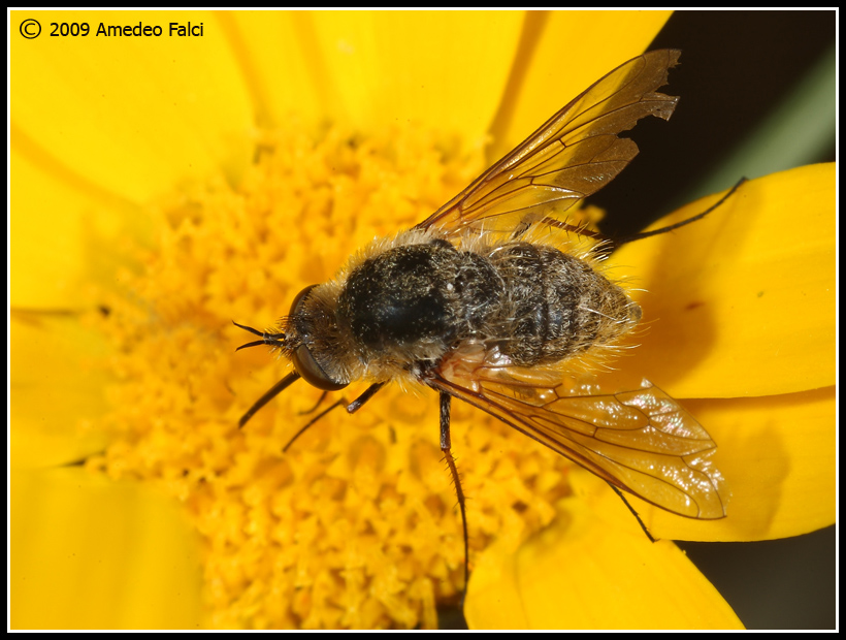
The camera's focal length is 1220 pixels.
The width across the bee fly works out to 0.01 metres.
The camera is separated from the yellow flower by 0.03 metres.
